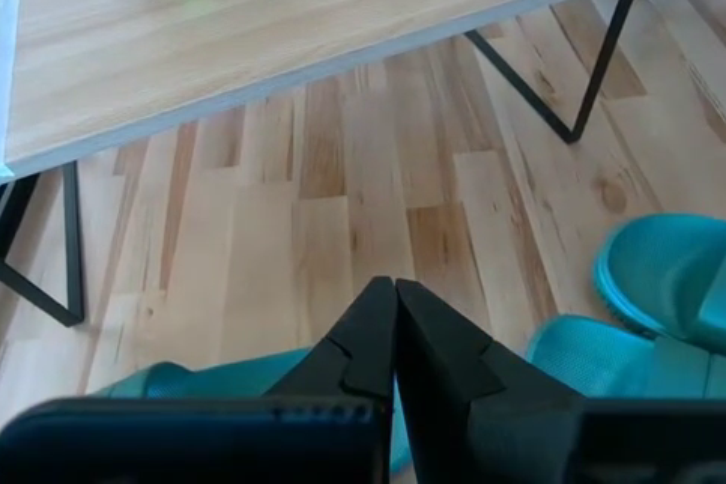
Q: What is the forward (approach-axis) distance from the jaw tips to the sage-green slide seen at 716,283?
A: Looks like 5.3 inches.
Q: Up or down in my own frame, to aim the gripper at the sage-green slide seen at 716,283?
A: You'd move down.
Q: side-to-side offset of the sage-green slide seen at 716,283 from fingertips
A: Maybe 7.2 inches right.
